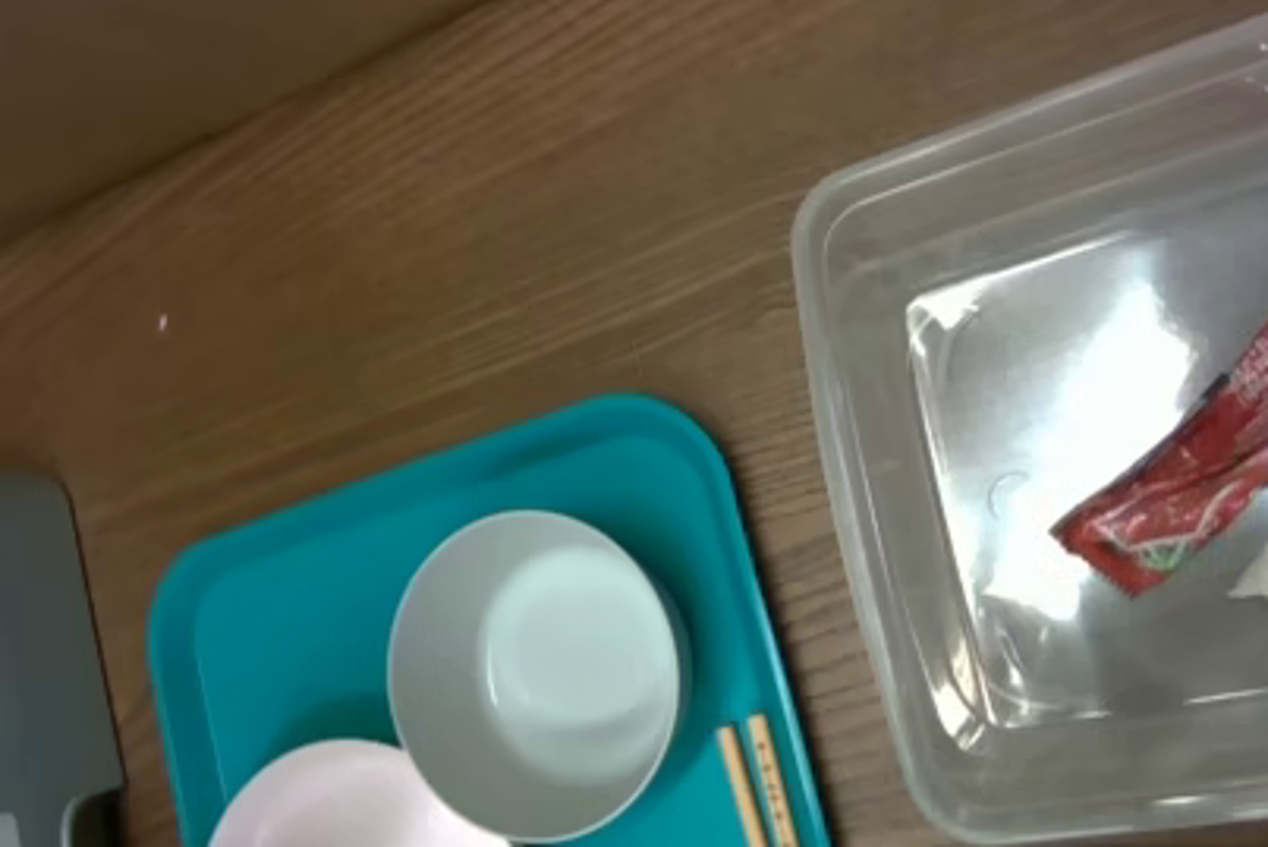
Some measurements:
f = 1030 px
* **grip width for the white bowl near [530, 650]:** 11.9 centimeters
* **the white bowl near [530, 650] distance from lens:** 41.8 centimeters
